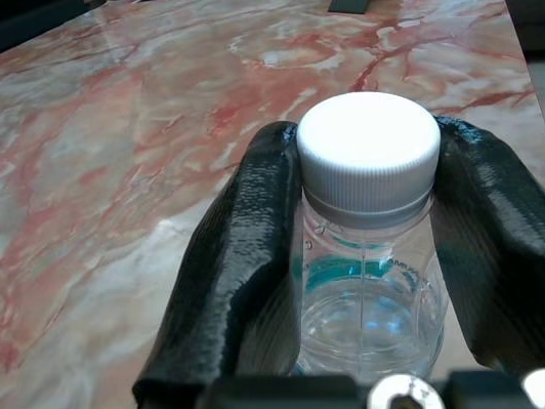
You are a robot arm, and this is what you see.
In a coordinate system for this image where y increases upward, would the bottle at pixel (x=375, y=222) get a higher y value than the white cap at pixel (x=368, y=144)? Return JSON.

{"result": "no"}

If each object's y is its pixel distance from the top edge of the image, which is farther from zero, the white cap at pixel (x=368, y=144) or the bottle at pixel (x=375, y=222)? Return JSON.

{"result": "the bottle"}

